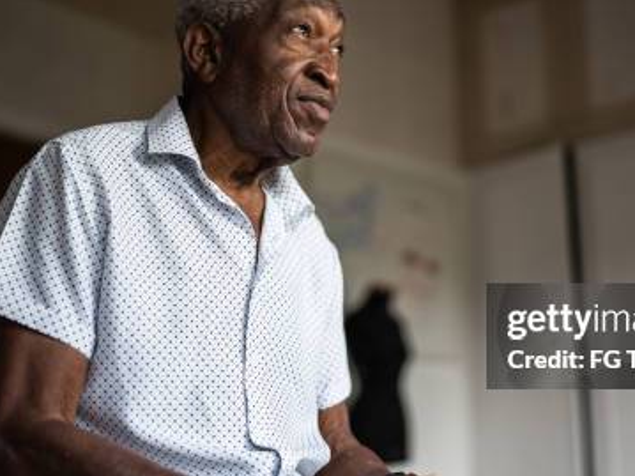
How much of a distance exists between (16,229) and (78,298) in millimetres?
80

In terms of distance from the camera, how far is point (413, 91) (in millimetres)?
4123

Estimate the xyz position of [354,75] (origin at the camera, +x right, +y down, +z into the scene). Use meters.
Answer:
(0.13, -0.58, 3.89)

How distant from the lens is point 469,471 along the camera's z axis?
12.9 ft

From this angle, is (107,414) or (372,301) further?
(372,301)

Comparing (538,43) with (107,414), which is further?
(538,43)

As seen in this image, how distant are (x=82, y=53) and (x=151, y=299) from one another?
2812mm

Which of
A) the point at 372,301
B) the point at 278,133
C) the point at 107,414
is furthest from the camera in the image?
the point at 372,301

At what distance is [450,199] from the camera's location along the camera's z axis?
4.16m

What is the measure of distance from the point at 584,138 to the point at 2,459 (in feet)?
10.7

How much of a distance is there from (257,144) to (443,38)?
3.33 meters

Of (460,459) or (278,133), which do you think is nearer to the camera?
(278,133)

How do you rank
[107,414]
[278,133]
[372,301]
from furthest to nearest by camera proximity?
[372,301], [278,133], [107,414]

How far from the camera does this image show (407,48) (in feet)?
13.5

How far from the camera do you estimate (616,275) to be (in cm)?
369

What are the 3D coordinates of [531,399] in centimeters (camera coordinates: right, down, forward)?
(73, 55, 370)

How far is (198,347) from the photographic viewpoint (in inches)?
37.3

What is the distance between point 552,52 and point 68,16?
5.64 feet

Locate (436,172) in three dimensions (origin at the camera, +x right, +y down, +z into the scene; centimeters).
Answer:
(45, -25, 412)

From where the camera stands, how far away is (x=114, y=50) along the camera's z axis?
368cm

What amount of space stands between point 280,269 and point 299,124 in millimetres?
147

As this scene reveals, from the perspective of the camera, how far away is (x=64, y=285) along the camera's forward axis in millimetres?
890

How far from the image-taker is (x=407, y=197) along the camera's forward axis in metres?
4.00
